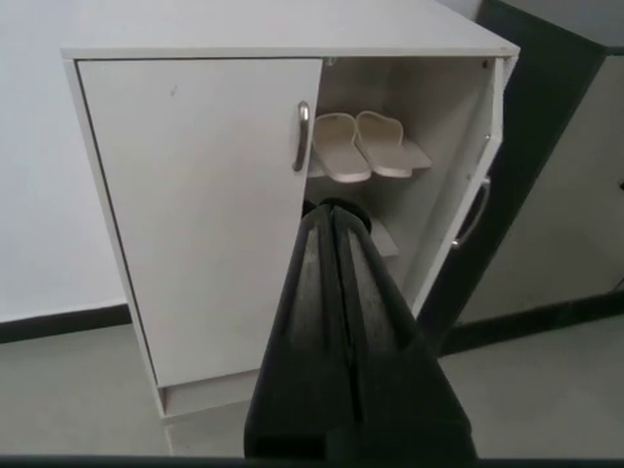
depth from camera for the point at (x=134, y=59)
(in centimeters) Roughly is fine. It's roughly 36cm from the lens.
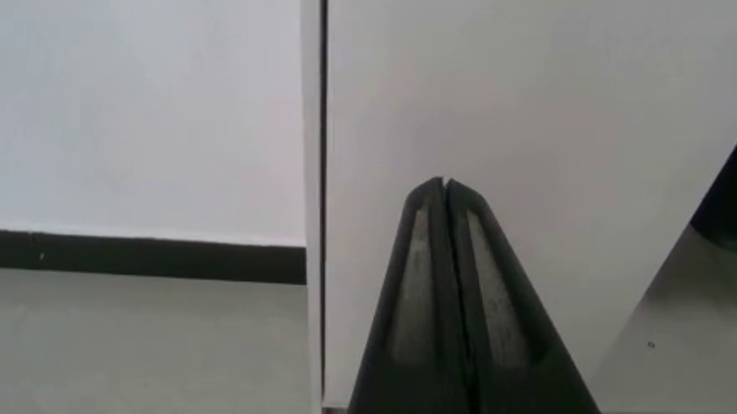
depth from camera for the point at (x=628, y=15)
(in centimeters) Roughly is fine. It's roughly 24cm from the lens.
